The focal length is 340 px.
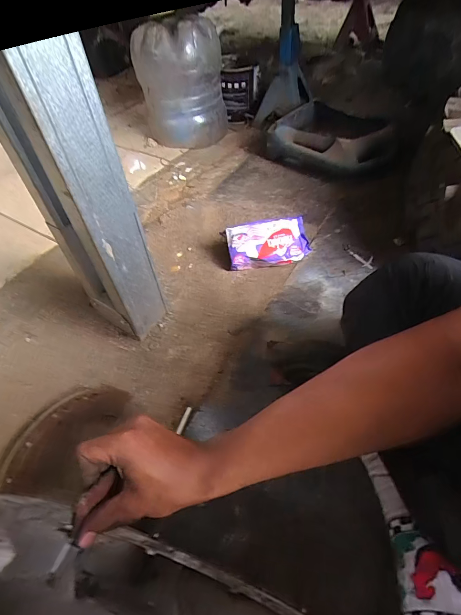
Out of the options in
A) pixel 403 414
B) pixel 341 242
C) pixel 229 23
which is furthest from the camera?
pixel 229 23

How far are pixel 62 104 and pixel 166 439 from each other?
331 millimetres

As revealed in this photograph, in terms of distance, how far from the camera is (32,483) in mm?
443

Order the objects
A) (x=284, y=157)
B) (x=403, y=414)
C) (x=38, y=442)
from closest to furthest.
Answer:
1. (x=403, y=414)
2. (x=38, y=442)
3. (x=284, y=157)

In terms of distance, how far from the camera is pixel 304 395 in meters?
0.318

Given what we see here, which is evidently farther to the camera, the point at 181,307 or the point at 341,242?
the point at 341,242

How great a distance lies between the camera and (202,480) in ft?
1.024

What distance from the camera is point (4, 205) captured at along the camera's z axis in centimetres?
83.2

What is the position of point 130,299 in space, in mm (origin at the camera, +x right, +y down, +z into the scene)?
(-153, -13, 511)

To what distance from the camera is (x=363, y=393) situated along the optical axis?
11.38 inches

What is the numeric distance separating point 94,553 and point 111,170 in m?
0.424

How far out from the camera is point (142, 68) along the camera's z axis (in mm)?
872

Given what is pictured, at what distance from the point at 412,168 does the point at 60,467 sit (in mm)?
802

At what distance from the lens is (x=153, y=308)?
57.4 centimetres

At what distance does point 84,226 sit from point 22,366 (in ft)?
1.081

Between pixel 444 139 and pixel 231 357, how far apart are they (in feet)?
1.748

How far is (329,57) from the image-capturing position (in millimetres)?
1231

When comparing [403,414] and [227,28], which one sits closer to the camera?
[403,414]

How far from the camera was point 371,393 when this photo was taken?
28.7 cm

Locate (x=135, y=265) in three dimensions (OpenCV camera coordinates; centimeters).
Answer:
(-13.7, -6.0, 48.6)

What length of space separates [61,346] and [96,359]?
76mm

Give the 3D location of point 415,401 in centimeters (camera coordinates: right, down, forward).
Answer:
(15.3, 7.8, 27.8)

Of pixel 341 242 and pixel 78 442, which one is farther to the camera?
pixel 341 242
